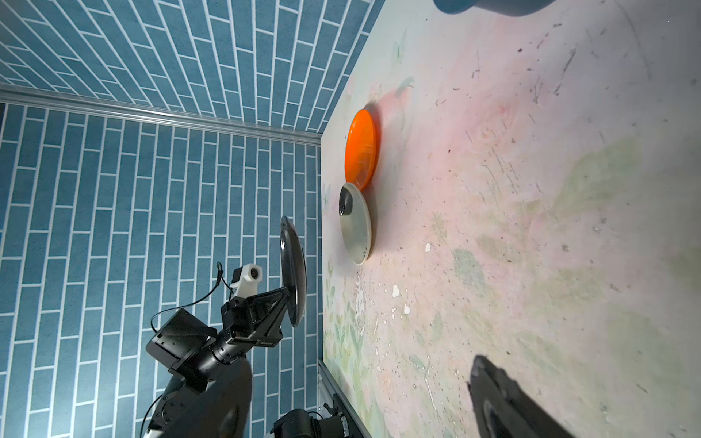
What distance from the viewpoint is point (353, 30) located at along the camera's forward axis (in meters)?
0.509

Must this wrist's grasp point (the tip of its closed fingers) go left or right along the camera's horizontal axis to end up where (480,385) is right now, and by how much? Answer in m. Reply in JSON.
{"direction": "right", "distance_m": 0.042}

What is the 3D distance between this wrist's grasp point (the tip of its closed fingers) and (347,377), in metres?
0.536

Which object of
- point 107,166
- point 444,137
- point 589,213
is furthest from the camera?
point 107,166

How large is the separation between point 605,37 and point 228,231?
85.0 centimetres

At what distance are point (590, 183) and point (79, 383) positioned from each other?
103.5 cm

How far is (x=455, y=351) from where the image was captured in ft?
0.838

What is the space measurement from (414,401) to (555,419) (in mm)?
188

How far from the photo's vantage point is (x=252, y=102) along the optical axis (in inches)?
28.32

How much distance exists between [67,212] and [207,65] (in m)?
0.524

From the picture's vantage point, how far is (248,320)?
0.381 metres

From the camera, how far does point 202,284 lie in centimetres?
73.9

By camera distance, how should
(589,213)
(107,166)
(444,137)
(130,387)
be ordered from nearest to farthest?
1. (589,213)
2. (444,137)
3. (130,387)
4. (107,166)

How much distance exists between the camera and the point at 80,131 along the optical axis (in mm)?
682

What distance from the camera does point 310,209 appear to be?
88.6cm

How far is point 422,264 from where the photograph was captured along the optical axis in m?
0.311

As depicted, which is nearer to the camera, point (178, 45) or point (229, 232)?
point (178, 45)

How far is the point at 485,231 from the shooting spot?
22.5 centimetres

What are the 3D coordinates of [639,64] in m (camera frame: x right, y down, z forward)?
(0.154, -0.085, 0.134)

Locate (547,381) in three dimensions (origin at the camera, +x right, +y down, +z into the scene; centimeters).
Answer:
(13.6, 10.1, 17.4)

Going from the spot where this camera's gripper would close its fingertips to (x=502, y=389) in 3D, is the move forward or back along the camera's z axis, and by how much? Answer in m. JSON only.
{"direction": "back", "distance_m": 0.022}

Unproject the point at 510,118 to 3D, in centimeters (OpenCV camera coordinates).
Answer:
(12.8, -8.6, 20.4)

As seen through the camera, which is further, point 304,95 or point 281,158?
point 281,158

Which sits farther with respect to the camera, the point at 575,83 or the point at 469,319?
the point at 469,319

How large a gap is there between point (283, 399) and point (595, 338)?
0.852 m

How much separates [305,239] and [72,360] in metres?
0.651

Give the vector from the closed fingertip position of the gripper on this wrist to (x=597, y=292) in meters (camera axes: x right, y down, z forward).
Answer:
(0.147, -0.015, 0.054)
